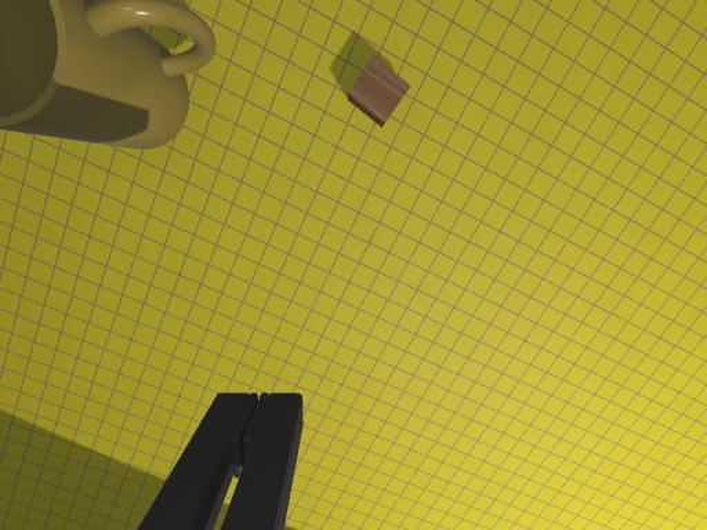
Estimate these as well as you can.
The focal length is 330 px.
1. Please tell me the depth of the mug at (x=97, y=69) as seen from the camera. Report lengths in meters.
It's roughly 0.132m from the lens.
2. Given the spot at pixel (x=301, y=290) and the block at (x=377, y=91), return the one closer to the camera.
The nearer one is the block at (x=377, y=91).
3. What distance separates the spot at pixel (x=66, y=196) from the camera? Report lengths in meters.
About 0.221m from the camera.
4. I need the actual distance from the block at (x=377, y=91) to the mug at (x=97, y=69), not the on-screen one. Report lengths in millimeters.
134mm
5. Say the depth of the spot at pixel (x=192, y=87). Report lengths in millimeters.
Depth: 206mm.
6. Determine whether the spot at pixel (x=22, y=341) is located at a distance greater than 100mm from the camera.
Yes.
